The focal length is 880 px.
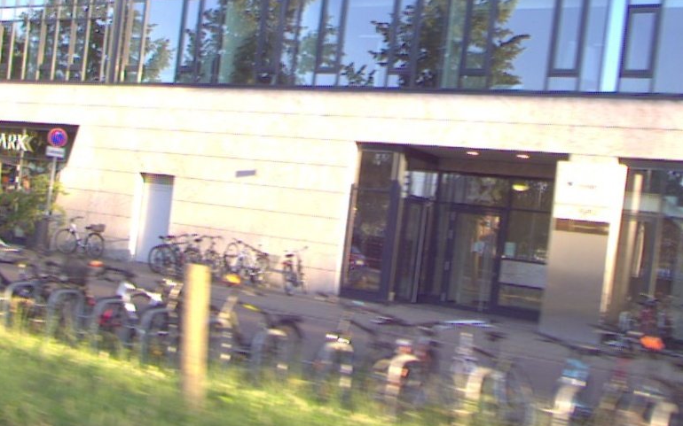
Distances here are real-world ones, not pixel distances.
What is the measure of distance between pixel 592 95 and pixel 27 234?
1753cm

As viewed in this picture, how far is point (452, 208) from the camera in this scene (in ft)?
73.0

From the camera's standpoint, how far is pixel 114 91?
25.1 metres

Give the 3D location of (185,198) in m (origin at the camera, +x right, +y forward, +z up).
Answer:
(-4.18, 23.44, 0.35)

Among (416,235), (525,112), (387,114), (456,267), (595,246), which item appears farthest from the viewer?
(456,267)

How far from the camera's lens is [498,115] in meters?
19.2

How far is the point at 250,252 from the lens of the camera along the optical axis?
2228 centimetres

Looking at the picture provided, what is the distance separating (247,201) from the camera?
73.7 feet

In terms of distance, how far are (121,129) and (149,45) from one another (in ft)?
10.4

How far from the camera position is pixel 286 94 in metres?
22.0

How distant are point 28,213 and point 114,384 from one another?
18.7m

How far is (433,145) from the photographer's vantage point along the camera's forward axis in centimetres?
1993

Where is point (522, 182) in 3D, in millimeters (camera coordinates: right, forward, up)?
(4391, 21445, 693)

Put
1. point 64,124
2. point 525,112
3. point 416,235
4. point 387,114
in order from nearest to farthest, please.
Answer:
point 525,112
point 387,114
point 416,235
point 64,124

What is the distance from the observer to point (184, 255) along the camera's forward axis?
22.1 metres

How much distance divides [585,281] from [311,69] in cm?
927

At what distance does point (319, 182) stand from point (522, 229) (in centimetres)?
695

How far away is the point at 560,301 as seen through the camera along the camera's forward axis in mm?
17495

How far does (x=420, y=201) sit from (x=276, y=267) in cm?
391

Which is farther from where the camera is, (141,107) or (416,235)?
(141,107)

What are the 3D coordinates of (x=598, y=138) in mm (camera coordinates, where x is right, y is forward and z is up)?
(5230, 18103, 1440)

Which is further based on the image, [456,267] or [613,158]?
[456,267]
